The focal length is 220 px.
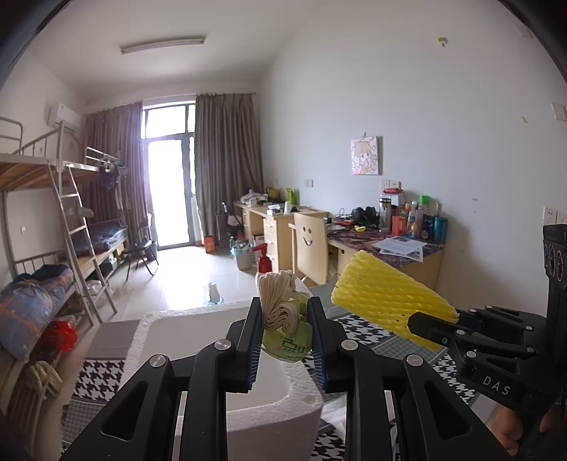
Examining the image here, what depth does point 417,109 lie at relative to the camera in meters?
0.976

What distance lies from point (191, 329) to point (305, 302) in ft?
0.645

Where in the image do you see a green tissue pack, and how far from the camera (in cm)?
(289, 345), 9.8 cm

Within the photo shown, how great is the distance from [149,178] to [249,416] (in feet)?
13.003

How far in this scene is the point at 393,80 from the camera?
1.041 m

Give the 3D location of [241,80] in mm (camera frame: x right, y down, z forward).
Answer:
(-817, -3087, 3125)

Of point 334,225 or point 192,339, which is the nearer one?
point 192,339

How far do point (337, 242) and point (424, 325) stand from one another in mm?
992

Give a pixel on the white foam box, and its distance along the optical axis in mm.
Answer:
(184, 330), 240 mm

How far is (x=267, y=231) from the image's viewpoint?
215.0cm

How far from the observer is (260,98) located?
3.256 metres

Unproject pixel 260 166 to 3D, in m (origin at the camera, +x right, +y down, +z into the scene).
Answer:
(-0.442, -1.457, 3.727)

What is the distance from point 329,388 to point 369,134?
175.1 centimetres

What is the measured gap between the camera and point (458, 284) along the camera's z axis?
0.965m

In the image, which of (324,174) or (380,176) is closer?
(380,176)

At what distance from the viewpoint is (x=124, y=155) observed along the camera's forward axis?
2656 mm

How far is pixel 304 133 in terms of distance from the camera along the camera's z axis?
7.385 feet

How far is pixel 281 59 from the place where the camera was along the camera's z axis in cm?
233.3

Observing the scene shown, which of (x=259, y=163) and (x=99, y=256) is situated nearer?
(x=99, y=256)
